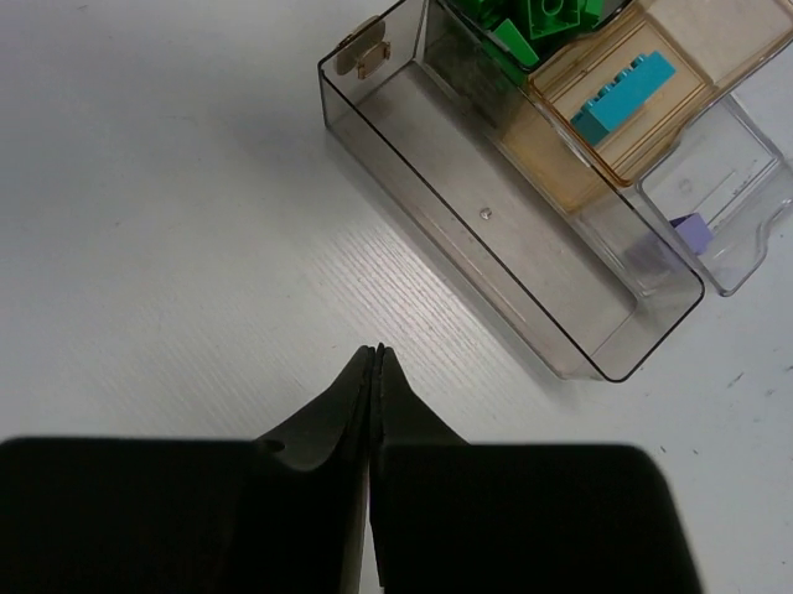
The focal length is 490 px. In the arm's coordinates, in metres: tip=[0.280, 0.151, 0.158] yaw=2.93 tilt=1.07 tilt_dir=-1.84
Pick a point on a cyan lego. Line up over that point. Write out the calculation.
Cyan lego: pixel (639, 81)
Spot straight below the gripper: (360, 374)
Offset right in the picture ≈ 0.167 m
Offset up in the picture ≈ 0.179 m
Picture right, in the arm's axes = (cos(yaw), sin(yaw)) = (cos(2.93), sin(2.93)) = (-0.978, 0.210)
Picture up, in the arm's axes = (-sin(yaw), cos(yaw)) = (-0.210, -0.978)
Move = offset right × picture right + offset up × picture up = 0.167 × (-0.978, 0.210) + 0.179 × (-0.210, -0.978) = (-0.201, -0.140) m
New position = tip + move = (0.280, 0.151) + (-0.201, -0.140) = (0.079, 0.011) m
Distance to move = √((-0.201)² + (-0.140)²) = 0.245 m
Lined up before the move (within 0.02 m)? 0.245 ≥ 0.02, so no
